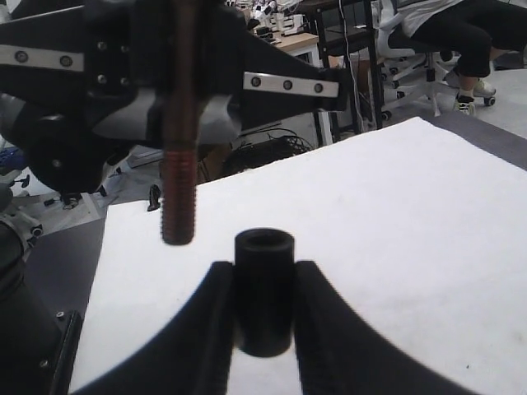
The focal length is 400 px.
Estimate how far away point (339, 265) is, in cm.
46.3
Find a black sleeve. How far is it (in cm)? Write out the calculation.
Location: (264, 288)
Edges: (264, 228), (264, 357)
Size in pixels = 357 − 228 = 129 px
Real size ≈ 3.5 cm
Distance from the camera = focal length × real size / size in pixels = 400 × 3.5 / 129 = 10.9 cm
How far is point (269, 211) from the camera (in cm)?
60.3
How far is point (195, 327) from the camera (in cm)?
8.0
